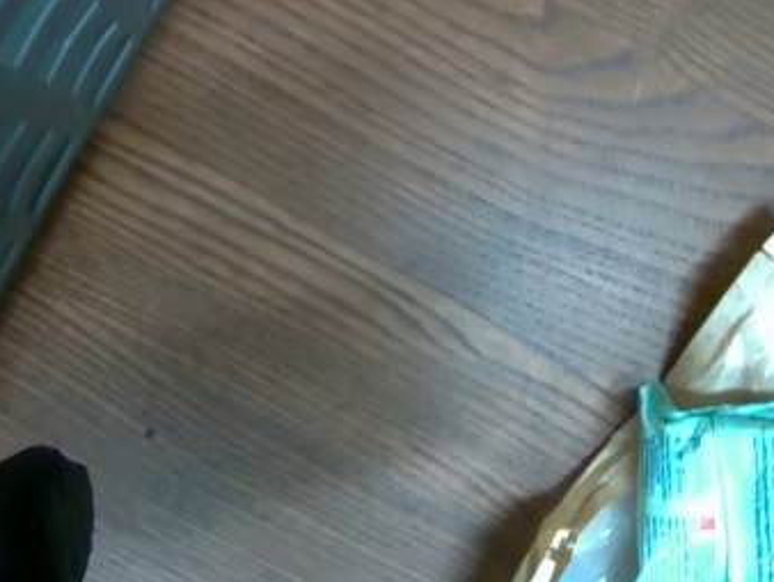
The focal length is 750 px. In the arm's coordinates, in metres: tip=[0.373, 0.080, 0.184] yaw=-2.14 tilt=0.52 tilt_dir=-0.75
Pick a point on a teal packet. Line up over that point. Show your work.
Teal packet: pixel (727, 457)
Spot straight below the gripper: (385, 341)
Gap right in the image ~ 0.115 m
Gap up in the image ~ -0.035 m
Image right, in the arm's axes = (cos(yaw), sin(yaw)) = (cos(-2.14), sin(-2.14)) = (-0.539, -0.842)
Image up, in the arm's axes = (-sin(yaw), cos(yaw)) = (0.842, -0.539)
Move = gap right * image right + gap up * image up = 0.115 * (-0.539, -0.842) + (-0.035) * (0.842, -0.539) = (-0.091, -0.078) m
Target = tip + move = (0.373, 0.080) + (-0.091, -0.078) = (0.282, 0.002) m
Length of the move = sqrt((-0.091)**2 + (-0.078)**2) = 0.120 m
Lined up before moving (within 0.02 m)? 0.120 >= 0.02, so no
